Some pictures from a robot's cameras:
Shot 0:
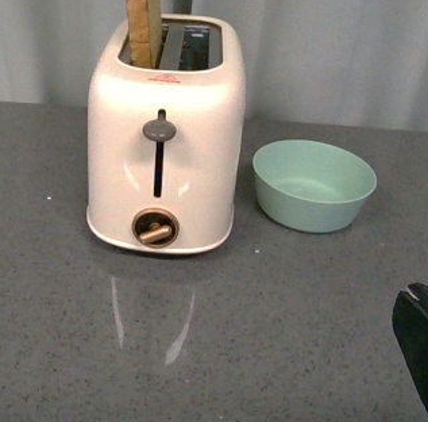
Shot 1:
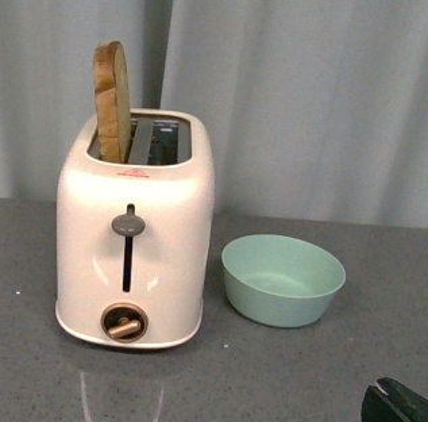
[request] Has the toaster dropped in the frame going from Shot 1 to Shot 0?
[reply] no
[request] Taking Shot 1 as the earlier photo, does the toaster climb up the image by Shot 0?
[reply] yes
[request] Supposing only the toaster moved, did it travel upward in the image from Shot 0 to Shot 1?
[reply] no
